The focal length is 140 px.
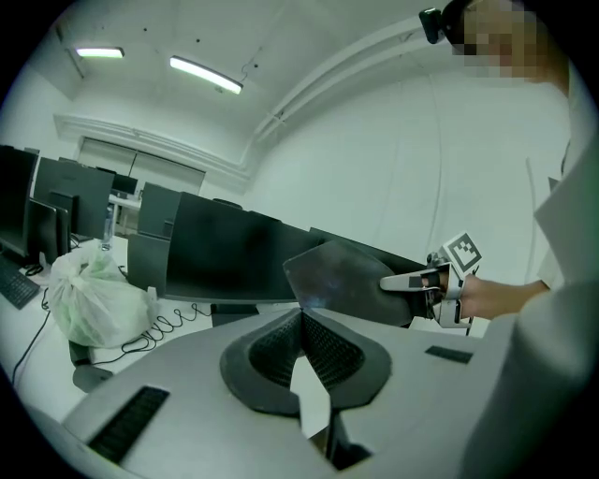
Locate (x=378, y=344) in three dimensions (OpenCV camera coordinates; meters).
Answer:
(0.038, 0.052, 0.055)

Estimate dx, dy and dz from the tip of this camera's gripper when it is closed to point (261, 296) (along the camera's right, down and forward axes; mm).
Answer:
(-159, 167, 401)

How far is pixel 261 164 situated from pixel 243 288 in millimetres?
3246

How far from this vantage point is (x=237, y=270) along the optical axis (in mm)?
444

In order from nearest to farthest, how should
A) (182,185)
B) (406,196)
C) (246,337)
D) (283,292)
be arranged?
1. (246,337)
2. (283,292)
3. (406,196)
4. (182,185)

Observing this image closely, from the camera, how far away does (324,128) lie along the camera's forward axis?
56.16 inches

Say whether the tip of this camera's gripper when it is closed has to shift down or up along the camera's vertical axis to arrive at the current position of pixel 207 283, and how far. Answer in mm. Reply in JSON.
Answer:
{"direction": "down", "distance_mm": 90}

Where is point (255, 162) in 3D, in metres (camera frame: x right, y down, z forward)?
(-1.052, -1.768, 2.932)

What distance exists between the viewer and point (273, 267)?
20.63 inches

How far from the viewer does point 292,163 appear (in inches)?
71.04

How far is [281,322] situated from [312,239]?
1.771 feet

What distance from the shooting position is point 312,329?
91mm

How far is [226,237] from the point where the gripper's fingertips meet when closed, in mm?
387

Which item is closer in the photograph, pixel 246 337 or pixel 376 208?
pixel 246 337

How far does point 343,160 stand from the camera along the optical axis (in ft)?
3.58

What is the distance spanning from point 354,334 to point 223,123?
3.59m

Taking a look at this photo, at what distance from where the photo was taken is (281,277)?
0.55 m

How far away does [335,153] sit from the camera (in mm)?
1189

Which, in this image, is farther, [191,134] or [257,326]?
[191,134]

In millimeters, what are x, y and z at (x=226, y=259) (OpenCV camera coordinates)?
(-238, 66, 417)

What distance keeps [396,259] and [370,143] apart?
2.998 ft

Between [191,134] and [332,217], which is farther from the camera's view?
[191,134]

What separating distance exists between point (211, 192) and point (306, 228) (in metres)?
2.73

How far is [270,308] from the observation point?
68.5cm

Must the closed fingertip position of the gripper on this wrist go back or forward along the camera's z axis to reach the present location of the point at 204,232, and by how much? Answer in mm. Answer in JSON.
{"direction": "forward", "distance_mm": 258}

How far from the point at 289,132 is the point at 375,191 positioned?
2293mm

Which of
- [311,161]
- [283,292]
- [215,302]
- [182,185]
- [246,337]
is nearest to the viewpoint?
[246,337]
